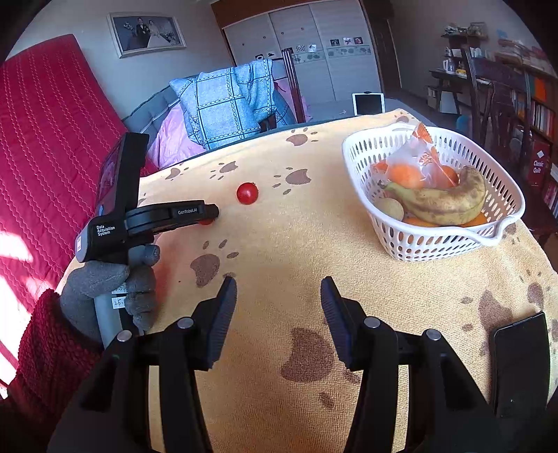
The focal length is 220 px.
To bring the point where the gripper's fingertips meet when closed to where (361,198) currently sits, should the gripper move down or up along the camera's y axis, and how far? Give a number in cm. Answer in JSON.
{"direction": "up", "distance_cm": 5.7}

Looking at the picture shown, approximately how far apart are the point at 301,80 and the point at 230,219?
11.980 feet

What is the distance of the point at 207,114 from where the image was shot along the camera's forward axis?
623 millimetres

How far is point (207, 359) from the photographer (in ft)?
0.21

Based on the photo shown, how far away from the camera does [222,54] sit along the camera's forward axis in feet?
8.39

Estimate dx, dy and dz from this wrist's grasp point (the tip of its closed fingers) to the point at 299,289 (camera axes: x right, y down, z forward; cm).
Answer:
(1.9, 1.6, 5.2)

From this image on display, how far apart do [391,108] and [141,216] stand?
2.10m

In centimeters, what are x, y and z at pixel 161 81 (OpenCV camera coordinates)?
(-108.8, -138.9, 145.1)

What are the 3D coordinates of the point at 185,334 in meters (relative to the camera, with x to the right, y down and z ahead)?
(-0.035, 0.041, 0.070)

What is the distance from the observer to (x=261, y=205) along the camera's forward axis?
0.28 meters

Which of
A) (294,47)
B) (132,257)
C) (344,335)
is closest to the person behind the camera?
(344,335)

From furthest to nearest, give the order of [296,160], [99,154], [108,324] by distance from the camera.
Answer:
[99,154] > [296,160] > [108,324]

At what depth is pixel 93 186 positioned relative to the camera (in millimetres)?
723

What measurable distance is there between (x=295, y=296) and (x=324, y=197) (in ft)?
0.44

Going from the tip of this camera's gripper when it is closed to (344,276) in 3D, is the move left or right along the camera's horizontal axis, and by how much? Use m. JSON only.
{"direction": "right", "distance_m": 0.057}

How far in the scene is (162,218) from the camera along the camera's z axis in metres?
0.16

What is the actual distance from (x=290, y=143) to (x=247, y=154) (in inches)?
3.53

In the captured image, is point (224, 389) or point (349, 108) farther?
point (349, 108)

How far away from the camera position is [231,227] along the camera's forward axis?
26.8 centimetres

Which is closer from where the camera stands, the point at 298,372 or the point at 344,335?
the point at 344,335

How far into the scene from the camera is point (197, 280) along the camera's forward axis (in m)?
0.22

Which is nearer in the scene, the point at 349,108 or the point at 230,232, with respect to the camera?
the point at 230,232

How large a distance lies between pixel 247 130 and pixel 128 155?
1.957ft

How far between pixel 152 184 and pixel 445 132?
23.07 inches

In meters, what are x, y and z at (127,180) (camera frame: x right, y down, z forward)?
(-0.127, -0.041, 0.148)

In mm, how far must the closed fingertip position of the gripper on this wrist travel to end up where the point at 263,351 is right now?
63

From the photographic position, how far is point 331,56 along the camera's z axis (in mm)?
2552
